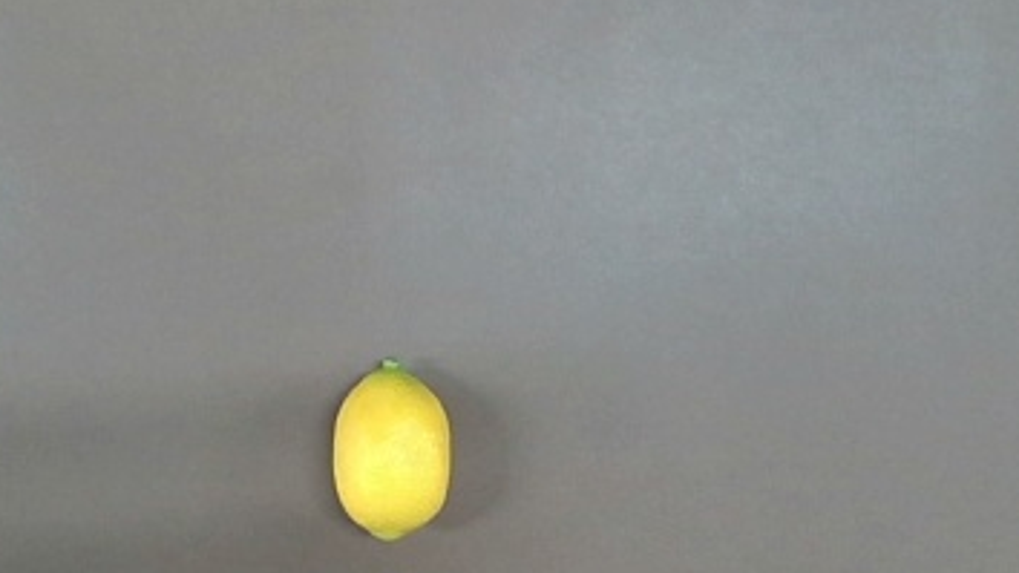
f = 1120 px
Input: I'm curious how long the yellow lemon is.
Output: Around 9.2 cm, longest side.
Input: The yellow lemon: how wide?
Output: That'd be about 6.2 cm.
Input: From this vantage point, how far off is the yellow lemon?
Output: It's 55.5 cm away.
